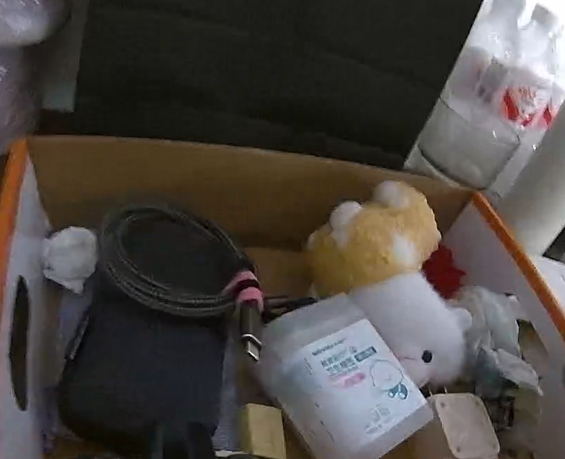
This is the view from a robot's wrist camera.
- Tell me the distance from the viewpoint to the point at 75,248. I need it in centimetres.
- The camera depth at the point at 75,248 is 25.7 cm.
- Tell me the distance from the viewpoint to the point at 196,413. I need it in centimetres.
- The camera depth at the point at 196,413 is 20.5 cm.
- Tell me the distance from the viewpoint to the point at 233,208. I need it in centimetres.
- The camera depth at the point at 233,208 is 32.5 cm.
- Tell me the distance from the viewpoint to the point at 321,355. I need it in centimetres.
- The camera depth at the point at 321,355 is 24.0 cm.
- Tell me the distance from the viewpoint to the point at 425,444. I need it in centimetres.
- The camera depth at the point at 425,444 is 25.3 cm.
